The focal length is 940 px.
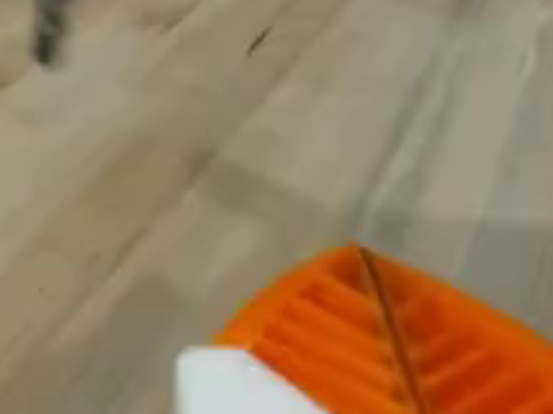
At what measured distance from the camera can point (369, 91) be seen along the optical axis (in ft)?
2.112

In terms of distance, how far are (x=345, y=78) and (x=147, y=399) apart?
33.6cm

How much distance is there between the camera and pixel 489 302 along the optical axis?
1.578ft

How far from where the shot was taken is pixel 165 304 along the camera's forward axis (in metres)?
0.426

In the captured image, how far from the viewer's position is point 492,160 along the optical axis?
59.6 centimetres

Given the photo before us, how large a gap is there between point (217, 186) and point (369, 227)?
0.275 feet

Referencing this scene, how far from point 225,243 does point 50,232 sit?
0.289ft

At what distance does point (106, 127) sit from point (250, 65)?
136 millimetres

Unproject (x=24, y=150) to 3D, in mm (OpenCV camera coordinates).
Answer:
(-139, -32, 504)

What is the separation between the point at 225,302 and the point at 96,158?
128mm

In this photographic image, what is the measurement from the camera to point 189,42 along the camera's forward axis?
0.651m

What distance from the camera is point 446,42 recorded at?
2.402ft

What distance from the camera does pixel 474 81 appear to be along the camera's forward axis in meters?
0.685

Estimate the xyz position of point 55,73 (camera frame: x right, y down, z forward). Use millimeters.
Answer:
(-139, -85, 581)

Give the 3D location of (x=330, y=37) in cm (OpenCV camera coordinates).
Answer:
(3.7, -12.3, 70.3)

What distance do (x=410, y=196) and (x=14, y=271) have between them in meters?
0.233

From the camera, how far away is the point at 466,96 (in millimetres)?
664

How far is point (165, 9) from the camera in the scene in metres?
0.692
